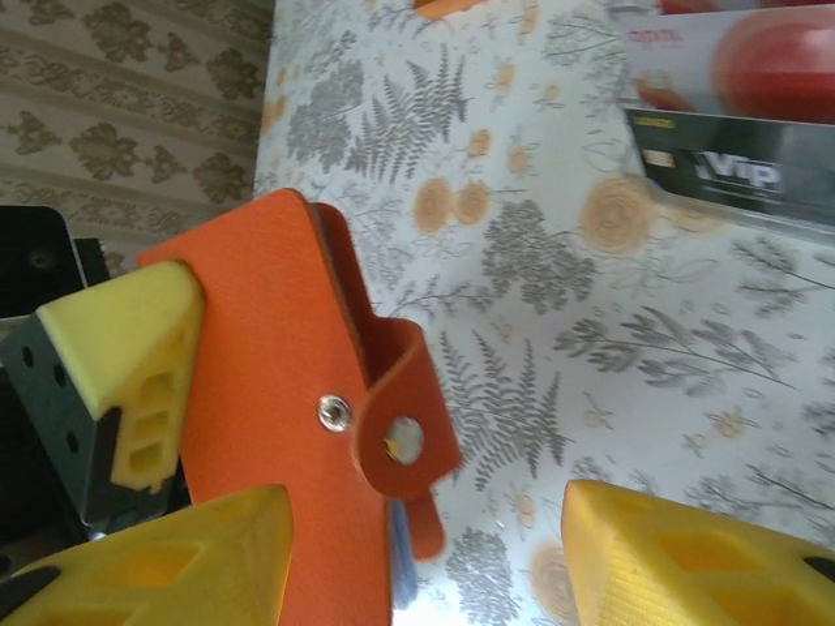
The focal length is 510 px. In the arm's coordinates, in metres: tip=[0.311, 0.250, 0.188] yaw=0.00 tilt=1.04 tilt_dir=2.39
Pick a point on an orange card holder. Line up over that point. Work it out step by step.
Orange card holder: pixel (305, 378)
Going straight down, the gripper lands at: (764, 448)
Gap right in the picture ≈ -0.033 m
Gap up in the picture ≈ 0.025 m
Picture right, in the arm's axes = (cos(yaw), sin(yaw)) = (cos(0.00), sin(0.00)) = (1.000, 0.000)
Picture up, in the arm's axes = (-sin(yaw), cos(yaw)) = (0.000, 1.000)
Move = gap right · picture right + gap up · picture up = -0.033 · (1.000, 0.000) + 0.025 · (0.000, 1.000) = (-0.033, 0.025) m
Target = tip + move = (0.311, 0.250) + (-0.033, 0.025) = (0.278, 0.275) m
Length of the move = √((-0.033)² + 0.025²) = 0.041 m
Lined up already (within 0.02 m)? 0.041 ≥ 0.02, so no
